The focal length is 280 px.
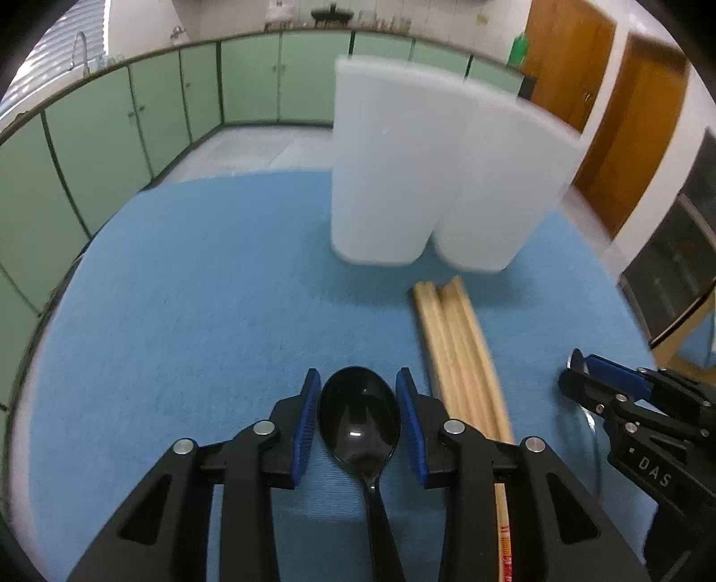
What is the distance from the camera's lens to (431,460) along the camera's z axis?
6.6 cm

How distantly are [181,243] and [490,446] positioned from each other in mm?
231

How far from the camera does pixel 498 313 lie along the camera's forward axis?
0.176 metres

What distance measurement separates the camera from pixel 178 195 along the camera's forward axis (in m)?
0.218

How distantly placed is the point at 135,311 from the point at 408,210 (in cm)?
19.0

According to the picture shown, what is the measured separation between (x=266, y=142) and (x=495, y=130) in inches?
68.78

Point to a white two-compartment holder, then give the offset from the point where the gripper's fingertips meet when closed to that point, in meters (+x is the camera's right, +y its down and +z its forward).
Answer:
[425,179], offset (0.036, -0.100, 0.001)

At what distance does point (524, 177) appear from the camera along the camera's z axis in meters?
0.124

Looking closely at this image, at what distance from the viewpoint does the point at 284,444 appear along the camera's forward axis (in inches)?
2.85

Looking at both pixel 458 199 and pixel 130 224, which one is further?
pixel 130 224

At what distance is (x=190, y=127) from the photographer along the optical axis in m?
1.235

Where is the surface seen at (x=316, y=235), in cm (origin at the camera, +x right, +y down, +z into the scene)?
(-3.1, -5.1, 19.8)

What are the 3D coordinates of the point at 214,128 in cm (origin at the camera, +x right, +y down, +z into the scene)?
(-106.4, -130.0, 151.8)

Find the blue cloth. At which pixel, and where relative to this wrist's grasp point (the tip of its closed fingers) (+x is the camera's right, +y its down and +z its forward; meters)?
[202,291], offset (-0.101, -0.043, 0.028)

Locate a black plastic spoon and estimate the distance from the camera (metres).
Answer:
(358,421), 0.104 metres

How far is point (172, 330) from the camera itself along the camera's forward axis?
13.9 cm

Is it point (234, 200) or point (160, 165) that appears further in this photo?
point (160, 165)

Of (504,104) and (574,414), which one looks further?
(574,414)

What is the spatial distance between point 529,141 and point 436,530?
0.200m

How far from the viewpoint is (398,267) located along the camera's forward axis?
18.9 cm
